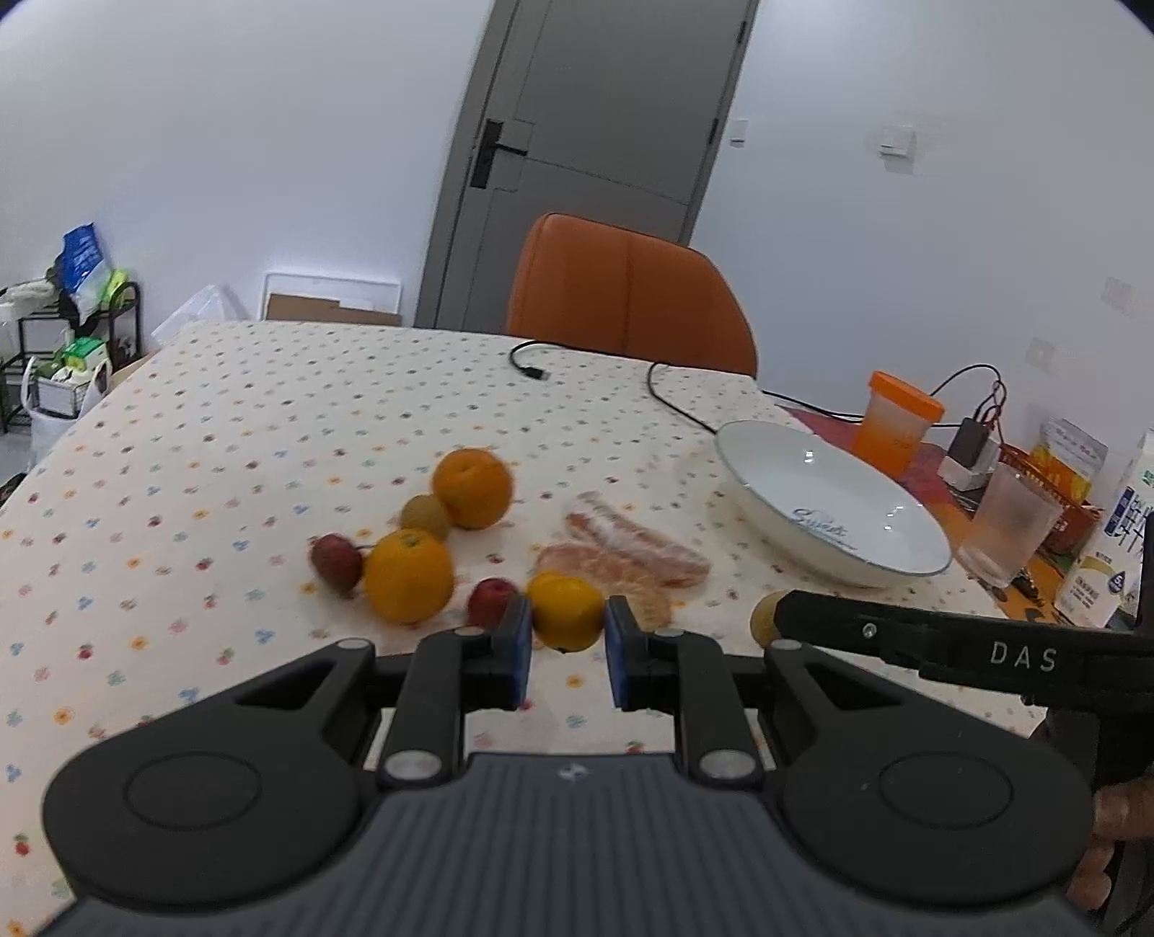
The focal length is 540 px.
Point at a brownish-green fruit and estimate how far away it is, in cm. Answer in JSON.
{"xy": [424, 514], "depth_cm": 24.3}
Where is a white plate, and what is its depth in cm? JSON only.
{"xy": [830, 498], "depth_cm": 41.7}
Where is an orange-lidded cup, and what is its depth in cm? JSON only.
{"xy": [895, 426], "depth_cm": 52.4}
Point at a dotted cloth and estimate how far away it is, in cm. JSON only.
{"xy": [253, 433], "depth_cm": 29.2}
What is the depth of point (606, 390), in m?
0.514
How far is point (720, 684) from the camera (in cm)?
8.2
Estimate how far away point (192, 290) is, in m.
1.325
